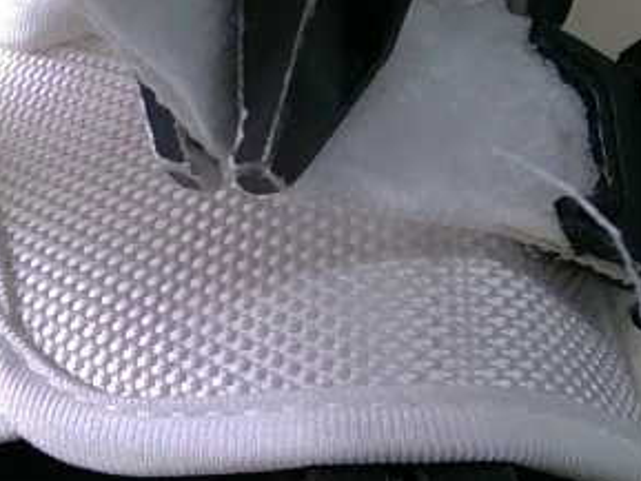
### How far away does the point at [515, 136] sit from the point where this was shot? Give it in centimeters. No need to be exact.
That's 9 centimeters.

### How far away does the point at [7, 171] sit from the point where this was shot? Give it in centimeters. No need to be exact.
That's 10 centimeters.

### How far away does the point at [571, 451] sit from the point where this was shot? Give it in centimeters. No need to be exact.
That's 7 centimeters.

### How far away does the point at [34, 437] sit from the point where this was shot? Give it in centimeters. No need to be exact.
That's 8 centimeters.

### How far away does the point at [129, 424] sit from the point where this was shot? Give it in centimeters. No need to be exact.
That's 8 centimeters.

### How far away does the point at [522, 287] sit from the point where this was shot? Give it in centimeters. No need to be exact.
That's 9 centimeters.

